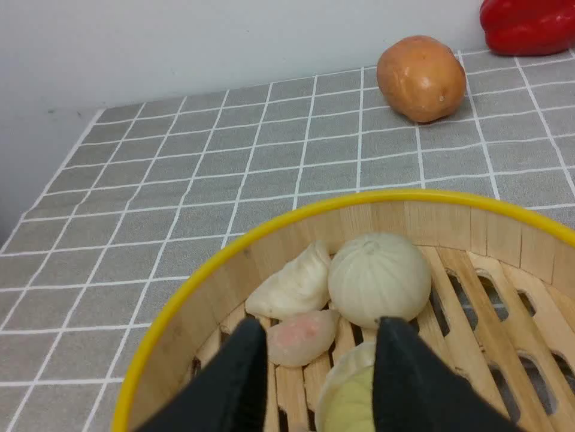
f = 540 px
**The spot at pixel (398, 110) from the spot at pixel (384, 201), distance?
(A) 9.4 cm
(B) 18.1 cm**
(B)

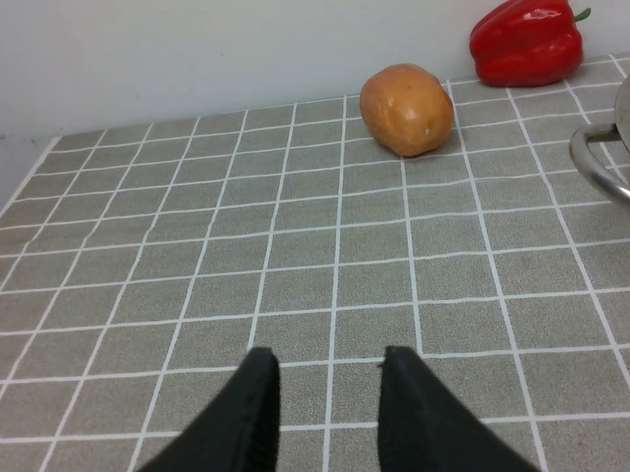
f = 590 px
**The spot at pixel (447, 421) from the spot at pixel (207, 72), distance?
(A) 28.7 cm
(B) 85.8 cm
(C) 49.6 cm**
(C)

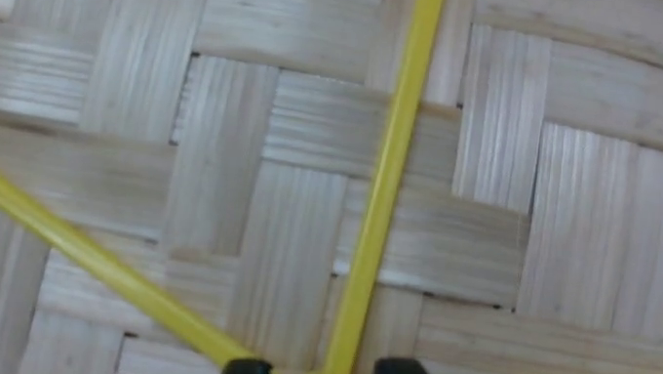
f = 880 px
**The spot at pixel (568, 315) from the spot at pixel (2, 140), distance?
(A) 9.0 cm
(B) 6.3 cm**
(A)

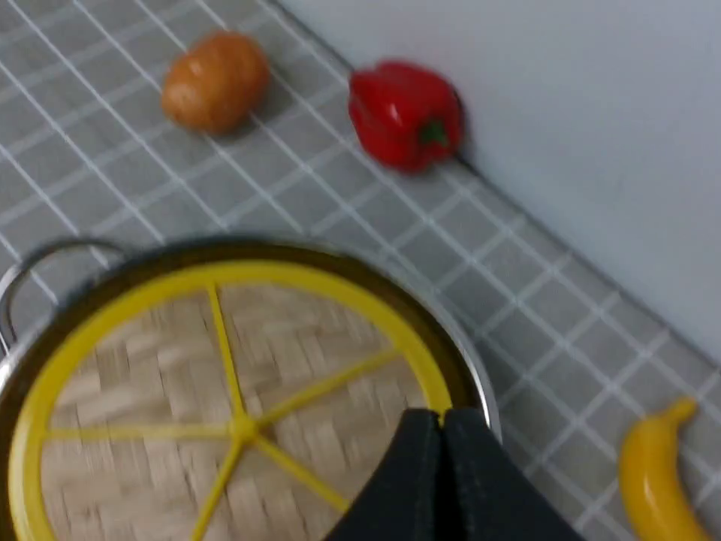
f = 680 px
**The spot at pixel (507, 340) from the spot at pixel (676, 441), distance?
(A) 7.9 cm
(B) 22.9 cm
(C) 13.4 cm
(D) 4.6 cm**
(C)

